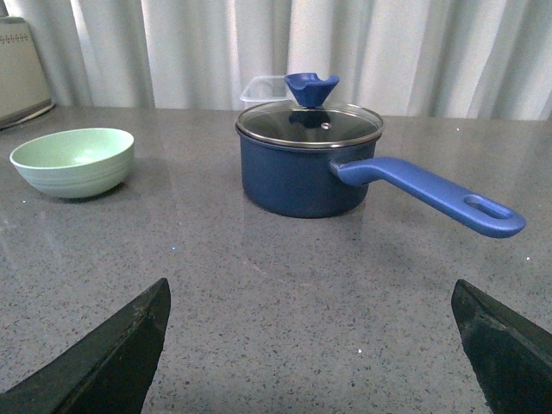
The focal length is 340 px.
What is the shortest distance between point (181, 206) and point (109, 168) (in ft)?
0.30

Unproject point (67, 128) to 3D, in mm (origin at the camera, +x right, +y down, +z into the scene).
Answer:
(-412, -163, 673)

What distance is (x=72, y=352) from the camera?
0.227 feet

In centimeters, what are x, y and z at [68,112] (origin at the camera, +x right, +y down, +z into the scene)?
(-47.5, -22.5, 77.7)

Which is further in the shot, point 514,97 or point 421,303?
point 514,97

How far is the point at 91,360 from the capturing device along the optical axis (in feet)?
0.22

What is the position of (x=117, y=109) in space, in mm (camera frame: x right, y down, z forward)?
(-369, -236, 794)

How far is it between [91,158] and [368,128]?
37.6cm

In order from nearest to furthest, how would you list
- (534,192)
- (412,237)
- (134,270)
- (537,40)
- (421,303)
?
1. (421,303)
2. (134,270)
3. (412,237)
4. (534,192)
5. (537,40)

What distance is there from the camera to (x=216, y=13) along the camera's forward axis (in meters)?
0.71

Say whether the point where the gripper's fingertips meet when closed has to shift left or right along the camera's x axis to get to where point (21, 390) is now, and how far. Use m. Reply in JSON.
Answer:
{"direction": "left", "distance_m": 0.053}

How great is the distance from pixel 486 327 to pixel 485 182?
1.509ft

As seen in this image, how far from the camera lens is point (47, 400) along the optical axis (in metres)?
0.06

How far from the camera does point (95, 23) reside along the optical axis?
0.71m

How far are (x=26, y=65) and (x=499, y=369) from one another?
3.001ft

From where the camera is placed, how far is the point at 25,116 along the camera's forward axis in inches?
27.65

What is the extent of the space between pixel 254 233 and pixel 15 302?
0.701 ft

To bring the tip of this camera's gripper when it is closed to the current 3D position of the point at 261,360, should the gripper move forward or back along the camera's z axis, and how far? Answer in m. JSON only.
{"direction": "forward", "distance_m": 0.131}

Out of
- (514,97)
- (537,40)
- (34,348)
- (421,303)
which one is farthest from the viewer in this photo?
(514,97)

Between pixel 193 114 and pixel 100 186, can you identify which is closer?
pixel 100 186

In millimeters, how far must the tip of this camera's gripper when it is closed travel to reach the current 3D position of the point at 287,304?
183

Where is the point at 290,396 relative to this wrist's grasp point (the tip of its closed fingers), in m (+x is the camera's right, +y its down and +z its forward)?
(0.001, 0.091, 0.110)

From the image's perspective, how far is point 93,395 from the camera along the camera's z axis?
0.213 feet

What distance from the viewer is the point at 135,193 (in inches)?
17.20

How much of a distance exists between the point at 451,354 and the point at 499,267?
12.6 centimetres

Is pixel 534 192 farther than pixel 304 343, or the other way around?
pixel 534 192

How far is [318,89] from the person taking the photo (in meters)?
0.37
